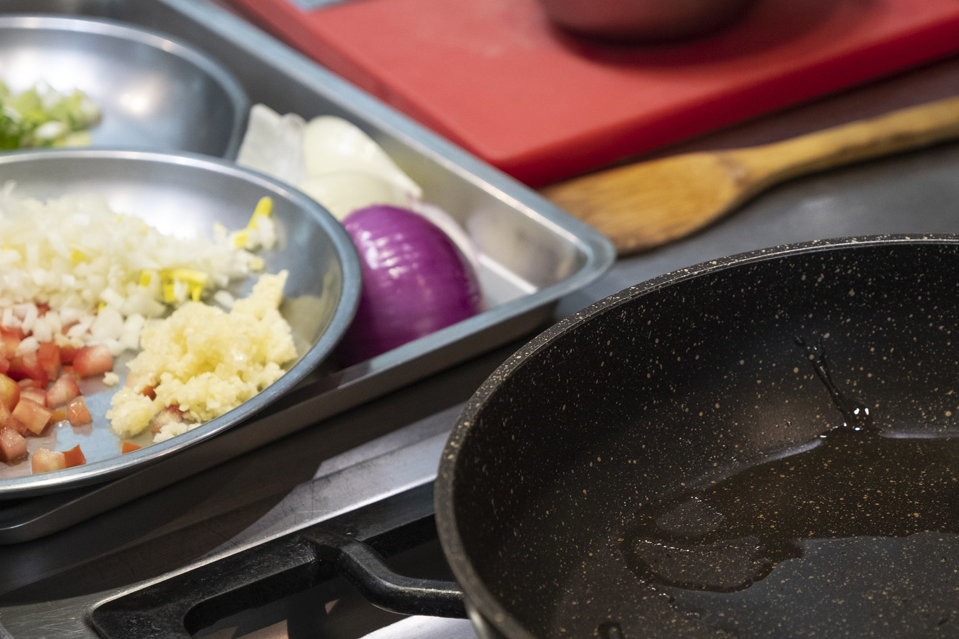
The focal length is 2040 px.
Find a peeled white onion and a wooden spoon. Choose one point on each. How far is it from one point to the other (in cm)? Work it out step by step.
Peeled white onion: pixel (350, 154), depth ≈ 92.2 cm
Wooden spoon: pixel (758, 170), depth ≈ 91.9 cm
Gap across the image ≈ 18.4 cm
Depth gap = 92.2 − 91.9 = 0.3 cm
Straight-line distance = √(gap across the image² + depth gap²) = √(18.4² + 0.3²) = 18.4 cm
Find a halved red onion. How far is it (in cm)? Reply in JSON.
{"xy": [405, 282], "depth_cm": 82.9}
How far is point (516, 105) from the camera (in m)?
0.97
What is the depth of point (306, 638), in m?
0.70
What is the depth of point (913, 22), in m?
1.02
